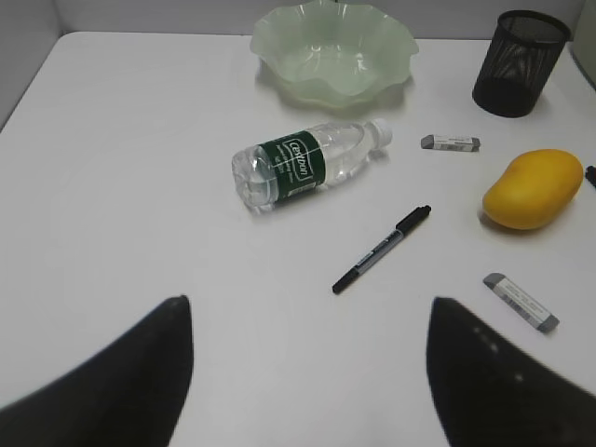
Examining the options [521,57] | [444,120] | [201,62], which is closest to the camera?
[521,57]

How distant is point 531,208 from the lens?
42.4cm

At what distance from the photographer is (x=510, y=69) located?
0.537 m

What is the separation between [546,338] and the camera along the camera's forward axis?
381 mm

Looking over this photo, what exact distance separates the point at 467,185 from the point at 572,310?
0.517ft

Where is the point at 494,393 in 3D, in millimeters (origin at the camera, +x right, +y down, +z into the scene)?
(35, 33, 82)

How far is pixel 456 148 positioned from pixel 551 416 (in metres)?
0.494

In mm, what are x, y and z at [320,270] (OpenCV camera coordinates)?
(20, 58, 415)

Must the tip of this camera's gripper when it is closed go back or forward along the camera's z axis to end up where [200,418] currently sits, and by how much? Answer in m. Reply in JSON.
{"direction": "forward", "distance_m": 0.207}

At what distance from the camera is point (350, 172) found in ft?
1.624

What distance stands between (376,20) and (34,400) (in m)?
0.645

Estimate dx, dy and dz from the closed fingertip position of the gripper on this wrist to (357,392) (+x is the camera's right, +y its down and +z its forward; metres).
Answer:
(0.042, 0.107, 0.224)

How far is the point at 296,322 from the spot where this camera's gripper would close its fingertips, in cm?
26.7

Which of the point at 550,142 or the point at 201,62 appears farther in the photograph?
the point at 201,62

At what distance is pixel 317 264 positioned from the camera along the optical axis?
1.377 ft

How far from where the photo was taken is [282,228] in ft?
1.460

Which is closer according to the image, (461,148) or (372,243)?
(372,243)

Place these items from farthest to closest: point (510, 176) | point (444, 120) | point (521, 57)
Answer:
point (444, 120)
point (521, 57)
point (510, 176)

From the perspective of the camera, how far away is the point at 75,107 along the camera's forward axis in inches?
21.95

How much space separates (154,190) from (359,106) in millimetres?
275

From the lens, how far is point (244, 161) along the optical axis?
43.9 centimetres

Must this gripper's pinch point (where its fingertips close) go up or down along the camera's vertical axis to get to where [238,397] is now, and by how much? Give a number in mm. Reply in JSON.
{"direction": "down", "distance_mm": 108}

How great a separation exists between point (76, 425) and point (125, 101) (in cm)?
55.8

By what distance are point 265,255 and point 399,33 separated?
0.365 meters

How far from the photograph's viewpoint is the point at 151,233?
43.5 centimetres

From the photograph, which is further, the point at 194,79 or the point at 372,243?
the point at 194,79

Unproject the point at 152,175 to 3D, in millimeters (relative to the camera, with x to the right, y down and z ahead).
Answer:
(-155, -33, 487)
